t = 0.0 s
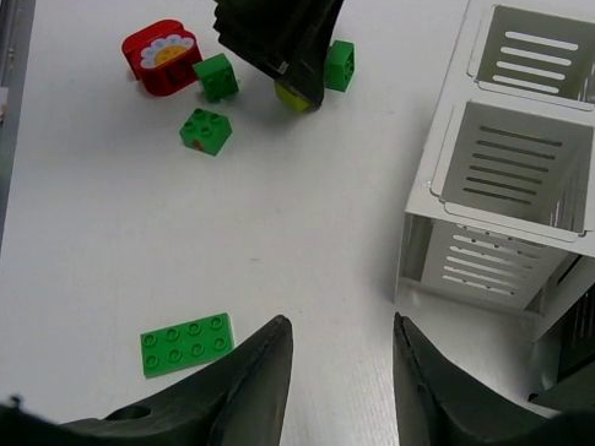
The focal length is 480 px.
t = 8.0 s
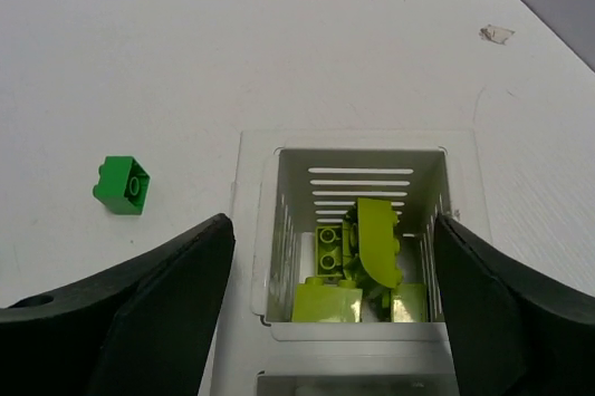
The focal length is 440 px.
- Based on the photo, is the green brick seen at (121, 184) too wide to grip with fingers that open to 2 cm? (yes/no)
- yes
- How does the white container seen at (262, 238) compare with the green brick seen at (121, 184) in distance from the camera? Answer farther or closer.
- closer
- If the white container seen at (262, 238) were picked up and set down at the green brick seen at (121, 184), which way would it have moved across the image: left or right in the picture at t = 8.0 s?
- left
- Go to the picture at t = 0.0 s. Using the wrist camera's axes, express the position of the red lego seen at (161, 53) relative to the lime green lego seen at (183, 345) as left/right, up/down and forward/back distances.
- left: 5.9 cm; up: 25.8 cm; forward: 10.1 cm
